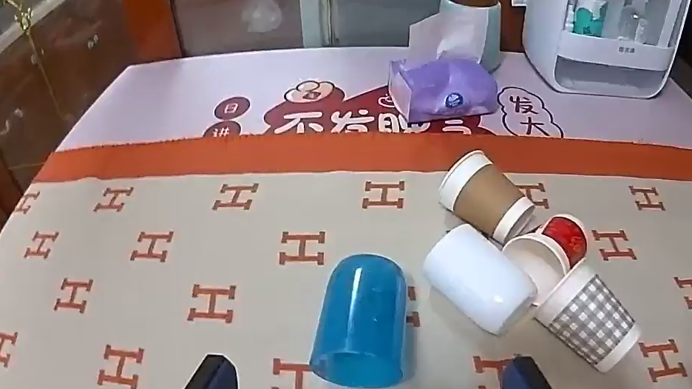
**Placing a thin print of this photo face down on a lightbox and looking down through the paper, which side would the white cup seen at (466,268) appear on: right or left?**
left

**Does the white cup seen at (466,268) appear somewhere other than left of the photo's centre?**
yes

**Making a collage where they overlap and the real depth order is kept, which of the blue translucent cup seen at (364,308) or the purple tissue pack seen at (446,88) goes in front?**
the blue translucent cup

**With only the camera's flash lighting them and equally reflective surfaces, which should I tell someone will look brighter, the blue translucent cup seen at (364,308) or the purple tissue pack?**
the blue translucent cup

